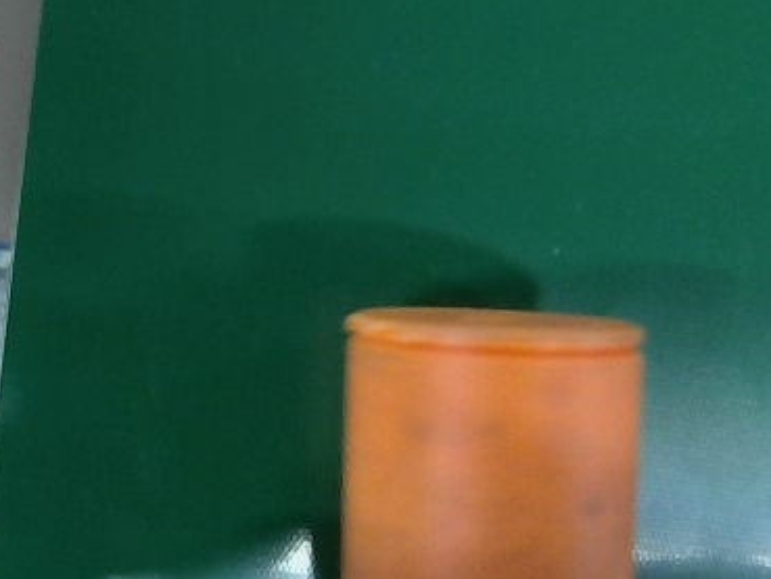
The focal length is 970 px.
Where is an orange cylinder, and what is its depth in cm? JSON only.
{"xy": [492, 421], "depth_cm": 14.0}
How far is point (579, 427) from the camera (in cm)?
14.0
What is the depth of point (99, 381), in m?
0.171
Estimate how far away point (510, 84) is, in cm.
17.1
